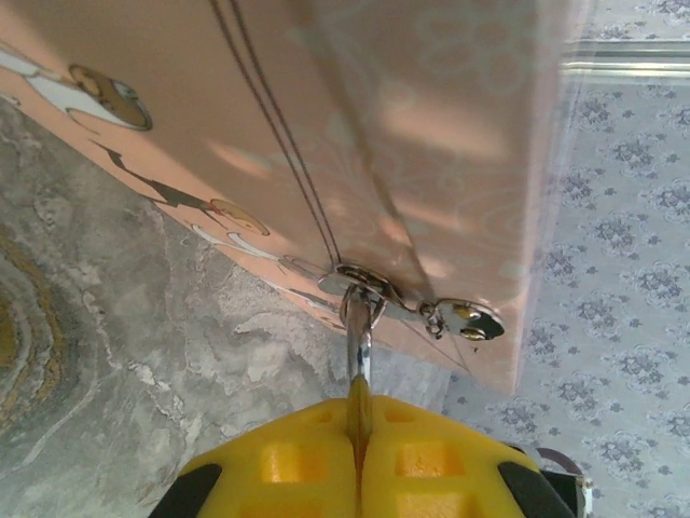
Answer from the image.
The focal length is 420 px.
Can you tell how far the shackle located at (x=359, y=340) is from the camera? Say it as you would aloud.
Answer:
eight centimetres
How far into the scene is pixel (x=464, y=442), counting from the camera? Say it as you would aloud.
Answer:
seven centimetres
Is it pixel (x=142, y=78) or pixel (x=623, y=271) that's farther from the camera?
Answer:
pixel (x=623, y=271)
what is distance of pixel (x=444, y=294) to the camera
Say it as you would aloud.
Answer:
eight centimetres
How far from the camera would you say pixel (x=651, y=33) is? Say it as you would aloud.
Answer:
fifty-six centimetres
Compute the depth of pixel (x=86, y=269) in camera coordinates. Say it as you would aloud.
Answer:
nine centimetres
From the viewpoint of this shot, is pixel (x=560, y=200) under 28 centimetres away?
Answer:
no
